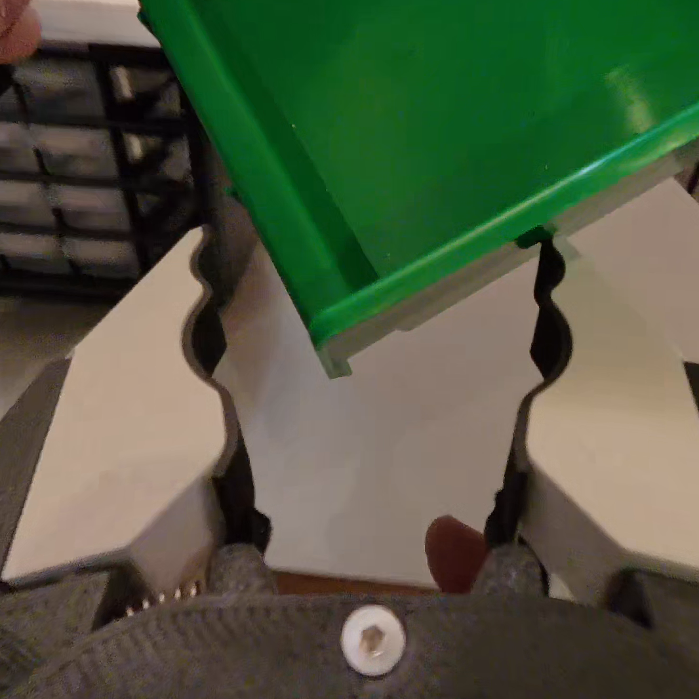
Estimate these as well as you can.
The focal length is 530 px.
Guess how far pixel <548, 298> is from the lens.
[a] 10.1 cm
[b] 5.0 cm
a

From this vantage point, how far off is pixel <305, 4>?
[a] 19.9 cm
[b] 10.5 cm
a

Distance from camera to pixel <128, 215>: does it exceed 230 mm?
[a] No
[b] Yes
b

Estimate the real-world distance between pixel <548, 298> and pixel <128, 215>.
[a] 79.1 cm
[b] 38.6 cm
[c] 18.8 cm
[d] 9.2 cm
b

